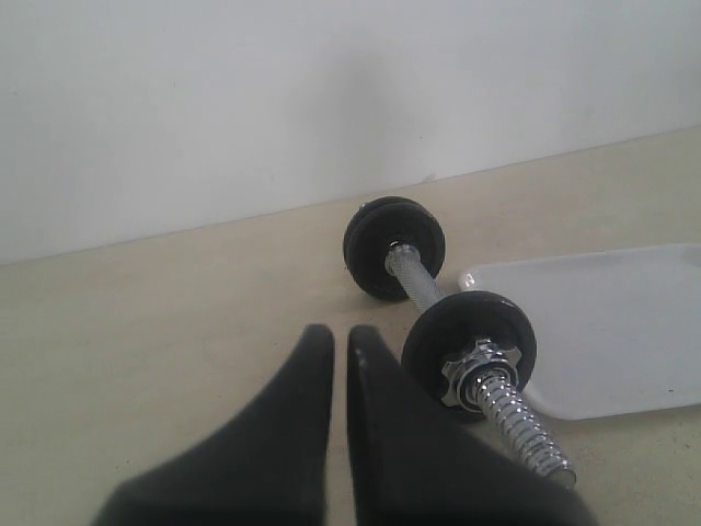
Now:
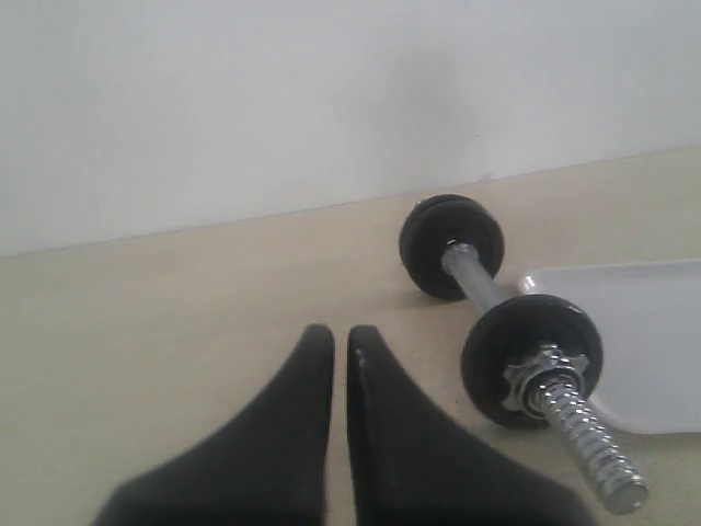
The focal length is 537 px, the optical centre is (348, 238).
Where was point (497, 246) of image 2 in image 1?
[439, 245]
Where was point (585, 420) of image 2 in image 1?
[518, 410]
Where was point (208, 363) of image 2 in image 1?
[151, 374]
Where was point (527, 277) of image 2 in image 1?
[468, 275]
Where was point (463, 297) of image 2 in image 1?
[405, 297]
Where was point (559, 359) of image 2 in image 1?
[494, 353]
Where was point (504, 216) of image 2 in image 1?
[444, 216]
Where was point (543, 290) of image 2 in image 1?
[480, 287]
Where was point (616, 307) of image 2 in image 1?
[548, 301]
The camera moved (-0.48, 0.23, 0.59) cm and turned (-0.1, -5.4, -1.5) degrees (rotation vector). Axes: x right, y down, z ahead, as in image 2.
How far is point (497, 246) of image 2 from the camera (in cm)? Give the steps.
In image 1: (439, 245)
Lens distortion: small
Without the rotation = (439, 245) rotated by (0.1, 5.4, 1.5) degrees = (492, 247)
Parallax in x = 492 - 497 = -5 px, too small to triangulate
Estimated depth ≈ 47.9 cm
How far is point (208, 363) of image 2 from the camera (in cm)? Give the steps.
In image 1: (151, 374)
Lens distortion: small
Without the rotation = (151, 374) rotated by (0.1, 5.4, 1.5) degrees = (203, 365)
Parallax in x = 203 - 208 = -5 px, too small to triangulate
Estimated depth ≈ 45.4 cm
